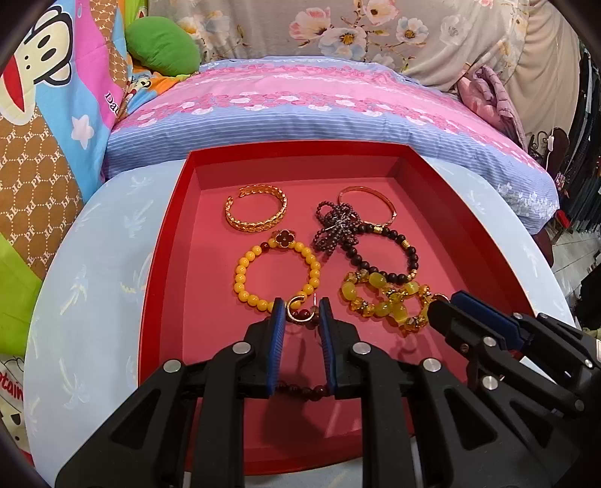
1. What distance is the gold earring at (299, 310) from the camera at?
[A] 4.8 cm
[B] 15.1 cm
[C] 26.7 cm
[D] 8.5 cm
B
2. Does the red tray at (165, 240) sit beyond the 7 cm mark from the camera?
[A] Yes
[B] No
A
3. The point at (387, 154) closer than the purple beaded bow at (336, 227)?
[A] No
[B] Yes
A
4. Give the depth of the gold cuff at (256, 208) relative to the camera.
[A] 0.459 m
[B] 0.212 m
B
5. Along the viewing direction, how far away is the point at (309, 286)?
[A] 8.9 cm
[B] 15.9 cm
B
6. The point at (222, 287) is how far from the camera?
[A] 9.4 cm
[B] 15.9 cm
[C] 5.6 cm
B
